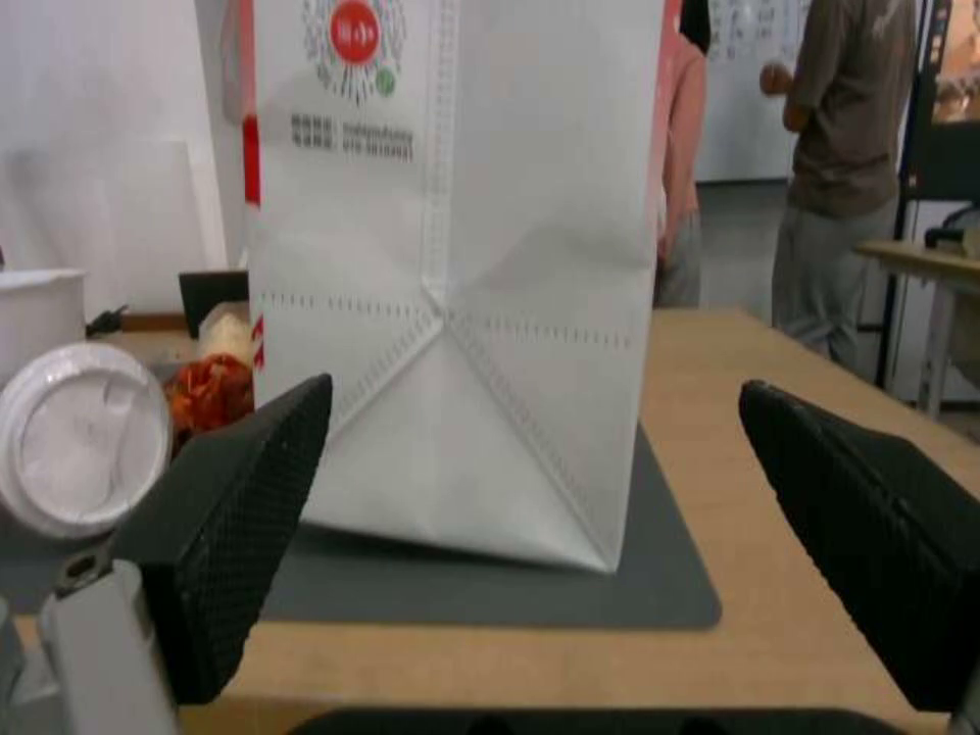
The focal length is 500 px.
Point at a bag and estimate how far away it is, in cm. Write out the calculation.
Pixel: (458, 306)
Opposite edges: (248, 274), (650, 287)
Apparent size = √((650 − 248)² + (287 − 274)²) = 402 px
True size ≈ 18.6 cm
Depth = focal length × true size ÷ apparent size = 500 × 18.6 ÷ 402 = 23.1 cm
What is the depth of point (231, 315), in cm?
56.5
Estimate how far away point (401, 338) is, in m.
0.233
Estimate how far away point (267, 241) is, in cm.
23.0
